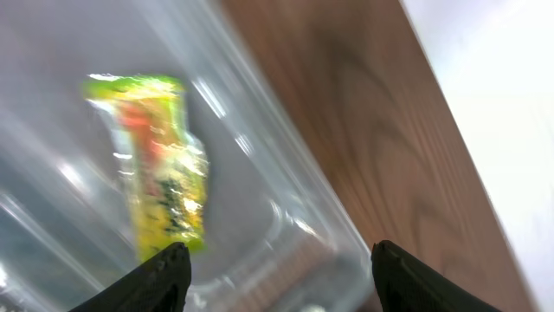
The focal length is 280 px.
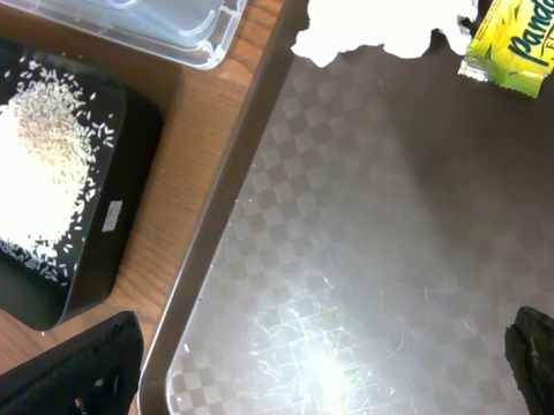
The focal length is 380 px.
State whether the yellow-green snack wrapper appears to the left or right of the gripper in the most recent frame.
Right
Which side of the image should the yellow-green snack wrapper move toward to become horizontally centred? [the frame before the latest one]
Right
